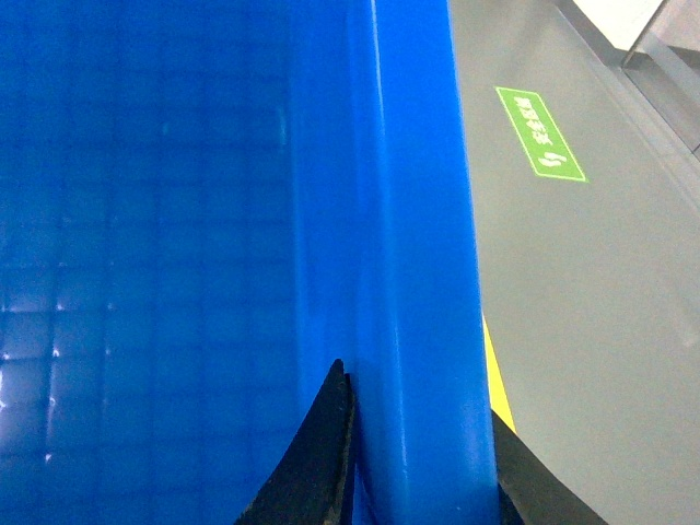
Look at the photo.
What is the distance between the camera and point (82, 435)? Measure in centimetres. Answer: 19.3 centimetres
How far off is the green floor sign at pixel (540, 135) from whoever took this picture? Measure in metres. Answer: 1.955 metres
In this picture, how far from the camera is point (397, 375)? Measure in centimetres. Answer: 6.5 centimetres
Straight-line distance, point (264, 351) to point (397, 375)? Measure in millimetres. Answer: 155 millimetres
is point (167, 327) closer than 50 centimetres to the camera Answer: yes
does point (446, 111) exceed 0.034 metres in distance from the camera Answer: yes
